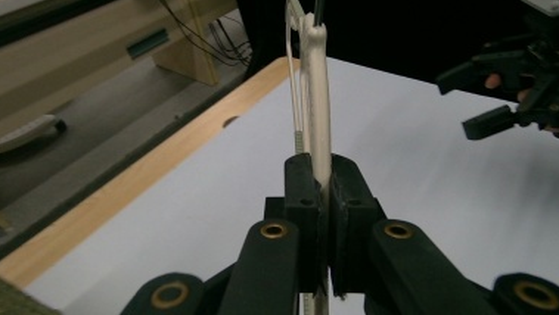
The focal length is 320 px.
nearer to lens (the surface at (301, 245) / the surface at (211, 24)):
the surface at (301, 245)
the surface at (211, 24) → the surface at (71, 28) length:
2.6 ft
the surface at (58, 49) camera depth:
4.0 ft
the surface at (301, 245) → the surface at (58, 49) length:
4.9 ft
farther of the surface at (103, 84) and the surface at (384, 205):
the surface at (103, 84)
